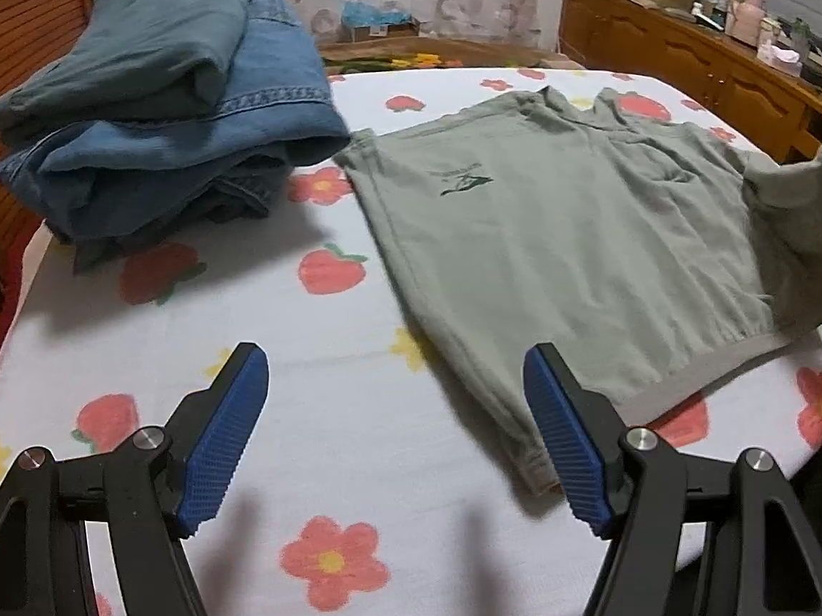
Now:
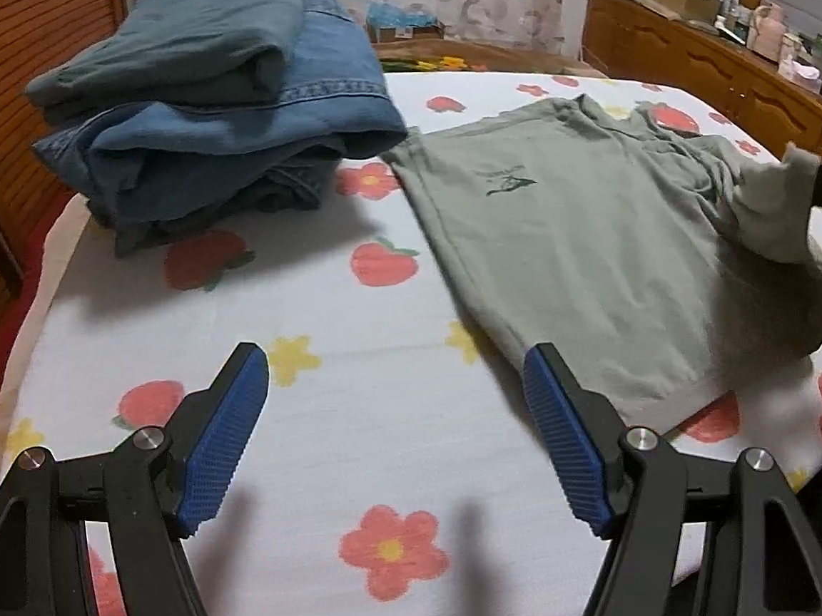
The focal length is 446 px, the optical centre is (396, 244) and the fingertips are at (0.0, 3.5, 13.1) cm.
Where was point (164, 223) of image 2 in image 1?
[118, 238]
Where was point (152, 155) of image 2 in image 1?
[100, 173]
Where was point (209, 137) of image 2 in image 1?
[150, 153]
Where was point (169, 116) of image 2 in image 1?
[112, 134]
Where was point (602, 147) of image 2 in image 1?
[565, 140]
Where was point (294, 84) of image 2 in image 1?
[235, 94]
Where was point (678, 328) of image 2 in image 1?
[640, 327]
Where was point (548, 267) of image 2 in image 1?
[499, 267]
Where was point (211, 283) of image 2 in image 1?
[164, 296]
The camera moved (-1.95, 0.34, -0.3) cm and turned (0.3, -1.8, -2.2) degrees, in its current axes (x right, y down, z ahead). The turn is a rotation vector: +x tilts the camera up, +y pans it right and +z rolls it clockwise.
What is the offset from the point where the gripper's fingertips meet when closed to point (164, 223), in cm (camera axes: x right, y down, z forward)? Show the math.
Same point in image 1: (118, 238)
Lens distortion: too large to triangulate
Depth ≈ 21.9 cm
Right of the camera ≈ -12.6 cm
Down from the camera ≈ -1.1 cm
Offset = (right, down, depth) − fingertips = (-12.6, -1.1, 21.9) − (0.0, 3.5, 13.1) = (-12.6, -4.6, 8.8) cm
Is that point where the fingertips would close? no
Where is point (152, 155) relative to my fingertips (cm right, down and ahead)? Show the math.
Same point in image 1: (100, 173)
Lens distortion: too large to triangulate
Depth ≈ 18.4 cm
Right of the camera ≈ -11.5 cm
Down from the camera ≈ -4.2 cm
Offset = (right, down, depth) − fingertips = (-11.5, -4.2, 18.4) − (0.0, 3.5, 13.1) = (-11.5, -7.7, 5.3) cm
Is that point where the fingertips would close? no
